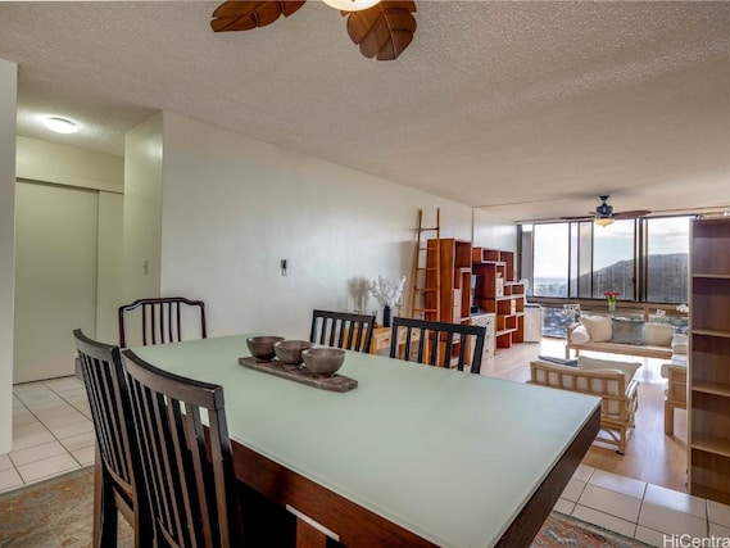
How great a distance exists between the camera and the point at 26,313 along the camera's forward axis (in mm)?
3729

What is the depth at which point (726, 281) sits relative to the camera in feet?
8.09

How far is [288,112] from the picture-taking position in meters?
2.92

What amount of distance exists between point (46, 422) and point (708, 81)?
4945 millimetres

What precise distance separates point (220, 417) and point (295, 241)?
3261mm

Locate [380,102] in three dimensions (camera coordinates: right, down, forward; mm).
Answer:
(103, -1180, 2709)

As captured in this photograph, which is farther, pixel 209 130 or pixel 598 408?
pixel 209 130

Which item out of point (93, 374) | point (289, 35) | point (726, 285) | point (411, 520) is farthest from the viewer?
point (726, 285)

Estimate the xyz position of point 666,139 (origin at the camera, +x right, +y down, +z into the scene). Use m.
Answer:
(2.52, -1.13, 3.35)

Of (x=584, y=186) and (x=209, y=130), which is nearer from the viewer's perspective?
(x=209, y=130)

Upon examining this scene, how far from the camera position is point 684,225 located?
724 cm

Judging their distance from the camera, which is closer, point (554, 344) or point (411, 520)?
point (411, 520)

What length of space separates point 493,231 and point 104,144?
6504 millimetres

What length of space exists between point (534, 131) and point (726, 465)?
2587 millimetres

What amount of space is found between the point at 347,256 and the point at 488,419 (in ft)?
11.5

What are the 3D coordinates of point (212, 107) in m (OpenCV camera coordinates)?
(-1.11, -1.21, 2.83)

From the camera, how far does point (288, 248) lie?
3.81 metres

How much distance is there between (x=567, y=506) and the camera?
206cm

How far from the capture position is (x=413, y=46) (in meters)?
2.03

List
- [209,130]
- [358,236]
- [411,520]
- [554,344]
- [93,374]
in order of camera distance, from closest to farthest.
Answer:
1. [411,520]
2. [93,374]
3. [209,130]
4. [358,236]
5. [554,344]

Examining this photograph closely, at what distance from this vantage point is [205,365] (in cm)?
163

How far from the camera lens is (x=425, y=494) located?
0.69m

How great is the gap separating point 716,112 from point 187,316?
162 inches
